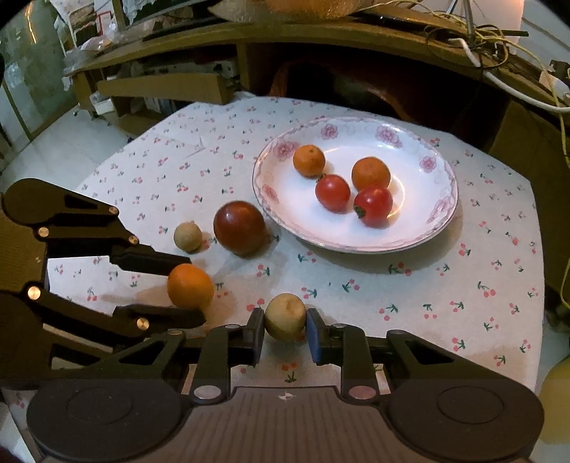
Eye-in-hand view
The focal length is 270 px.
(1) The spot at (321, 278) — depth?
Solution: ~19.6 cm
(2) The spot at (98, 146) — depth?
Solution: ~94.7 cm
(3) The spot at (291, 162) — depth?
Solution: ~25.8 cm
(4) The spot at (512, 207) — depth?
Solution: ~21.1 cm
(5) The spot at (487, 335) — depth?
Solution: ~14.9 cm
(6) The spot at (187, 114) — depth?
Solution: ~38.9 cm
